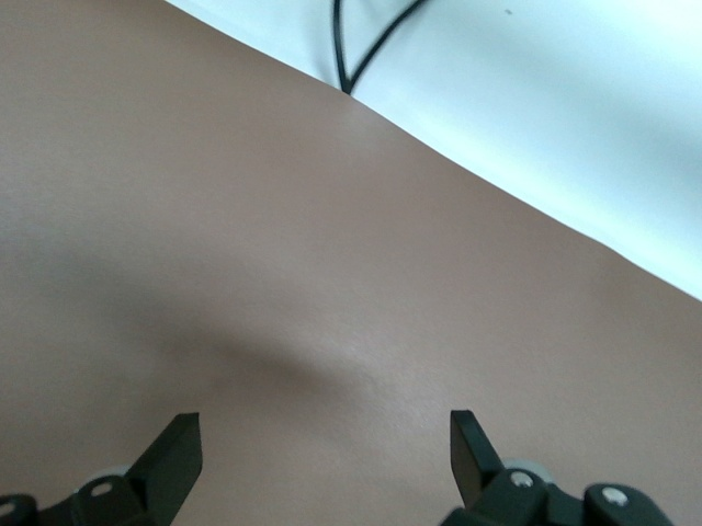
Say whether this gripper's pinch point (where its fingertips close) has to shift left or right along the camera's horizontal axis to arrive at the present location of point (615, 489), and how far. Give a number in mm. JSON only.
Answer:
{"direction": "right", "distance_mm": 70}

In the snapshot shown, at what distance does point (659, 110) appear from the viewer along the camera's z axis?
30.3 cm

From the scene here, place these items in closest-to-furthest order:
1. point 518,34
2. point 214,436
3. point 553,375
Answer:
1. point 214,436
2. point 553,375
3. point 518,34

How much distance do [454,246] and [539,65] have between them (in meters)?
0.145

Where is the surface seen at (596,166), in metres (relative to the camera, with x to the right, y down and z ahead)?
(0.172, -0.070, 0.299)

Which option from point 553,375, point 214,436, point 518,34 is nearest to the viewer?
point 214,436

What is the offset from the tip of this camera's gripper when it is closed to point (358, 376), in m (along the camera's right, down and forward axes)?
(0.013, 0.006, 0.084)

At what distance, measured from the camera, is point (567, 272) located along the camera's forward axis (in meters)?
0.281

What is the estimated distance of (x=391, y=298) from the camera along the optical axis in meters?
0.259

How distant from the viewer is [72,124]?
0.798 feet

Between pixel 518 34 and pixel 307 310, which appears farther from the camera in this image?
pixel 518 34

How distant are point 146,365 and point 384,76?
0.233 meters

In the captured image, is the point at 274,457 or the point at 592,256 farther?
the point at 592,256

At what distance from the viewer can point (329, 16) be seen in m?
0.282

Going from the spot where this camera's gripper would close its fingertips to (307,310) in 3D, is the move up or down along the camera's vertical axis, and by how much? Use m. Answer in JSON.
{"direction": "up", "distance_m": 0.033}

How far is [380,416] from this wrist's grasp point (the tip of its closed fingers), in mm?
92

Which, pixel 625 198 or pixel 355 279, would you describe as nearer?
pixel 355 279

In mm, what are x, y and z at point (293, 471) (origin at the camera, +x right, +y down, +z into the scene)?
(-34, 115, 235)

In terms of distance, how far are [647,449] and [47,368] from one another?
0.360 m

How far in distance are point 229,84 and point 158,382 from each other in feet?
0.596

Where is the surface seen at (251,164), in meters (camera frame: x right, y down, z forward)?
(-0.062, -0.061, 0.257)

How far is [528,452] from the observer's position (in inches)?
10.15

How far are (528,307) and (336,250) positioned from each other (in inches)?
5.07

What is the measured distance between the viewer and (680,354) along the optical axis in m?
0.285

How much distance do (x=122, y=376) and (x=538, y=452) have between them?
0.246 m

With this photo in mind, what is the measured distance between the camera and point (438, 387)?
0.836 ft

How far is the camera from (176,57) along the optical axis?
10.19 inches
